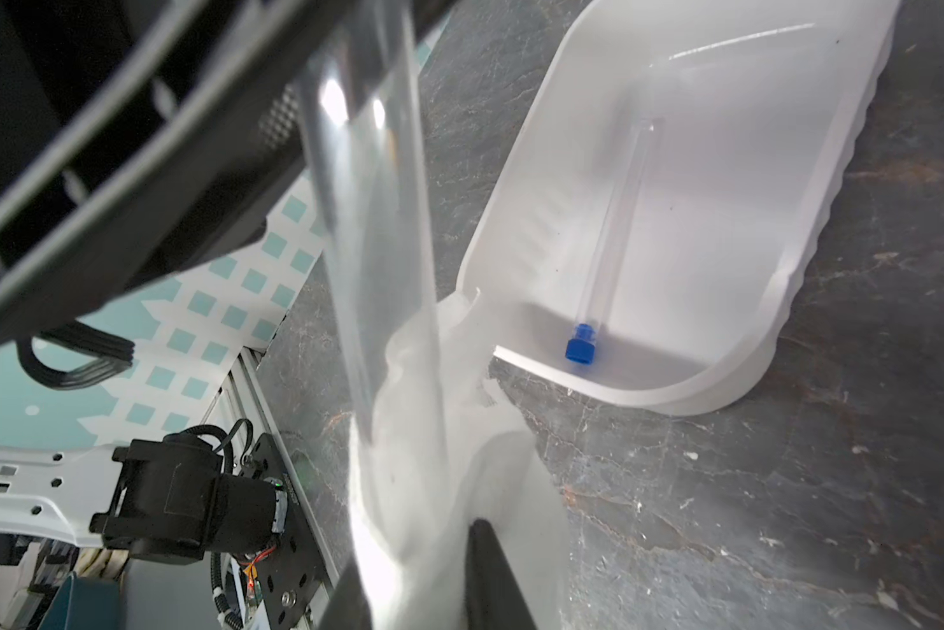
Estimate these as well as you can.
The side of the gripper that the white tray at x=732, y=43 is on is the right.
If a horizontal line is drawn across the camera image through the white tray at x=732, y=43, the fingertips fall below it.
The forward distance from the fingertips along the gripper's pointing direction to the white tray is 24.9 centimetres.
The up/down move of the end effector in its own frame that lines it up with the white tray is 11.1 centimetres up.
